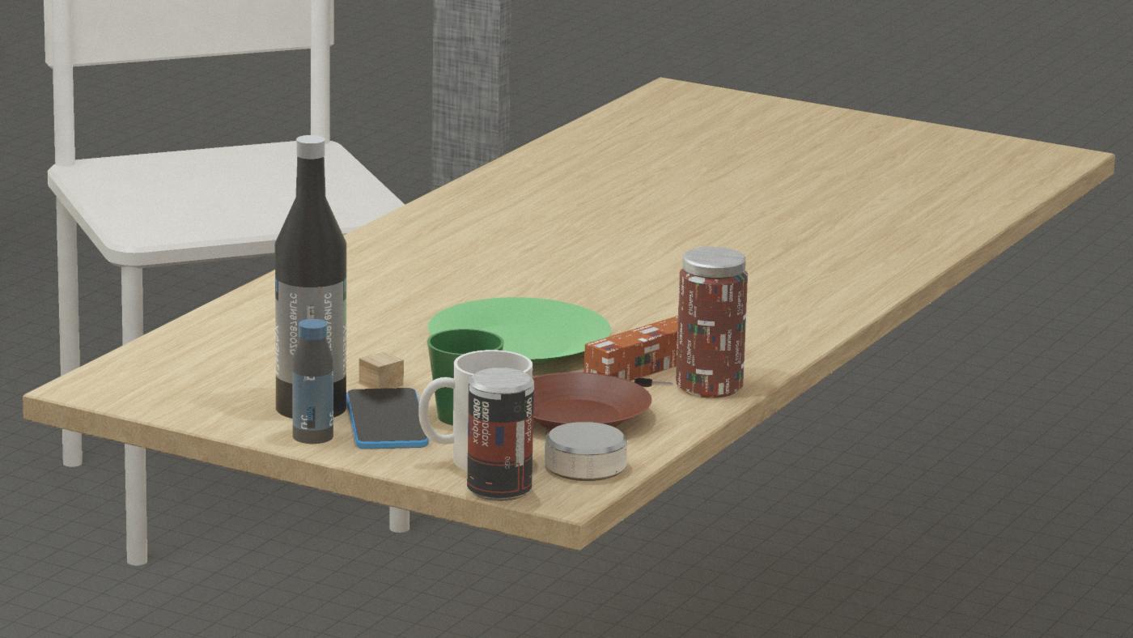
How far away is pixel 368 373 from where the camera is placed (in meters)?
3.974

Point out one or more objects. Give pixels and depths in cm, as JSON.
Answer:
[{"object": "phone", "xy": [385, 418], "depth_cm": 387.2}, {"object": "bottle", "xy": [310, 275], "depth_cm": 382.9}]

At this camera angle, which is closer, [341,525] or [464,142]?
[341,525]

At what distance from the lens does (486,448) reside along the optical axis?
3.663m

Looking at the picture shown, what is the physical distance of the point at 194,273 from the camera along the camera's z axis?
6.176m

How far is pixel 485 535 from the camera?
202.17 inches

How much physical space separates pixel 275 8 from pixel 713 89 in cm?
64.7

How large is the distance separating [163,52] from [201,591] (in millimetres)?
799

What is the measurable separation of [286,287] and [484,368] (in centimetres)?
23.1

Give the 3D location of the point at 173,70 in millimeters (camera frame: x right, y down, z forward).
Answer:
(-793, -500, 7354)

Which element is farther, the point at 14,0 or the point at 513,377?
the point at 14,0

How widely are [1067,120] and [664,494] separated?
84.56 inches

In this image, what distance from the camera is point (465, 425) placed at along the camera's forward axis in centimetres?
374.3

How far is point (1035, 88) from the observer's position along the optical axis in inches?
290.22

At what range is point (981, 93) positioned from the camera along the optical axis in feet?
24.045

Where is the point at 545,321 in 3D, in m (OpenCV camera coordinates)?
(-0.024, 0.003, 4.173)

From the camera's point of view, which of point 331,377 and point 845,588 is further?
point 845,588

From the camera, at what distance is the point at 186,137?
272.51 inches
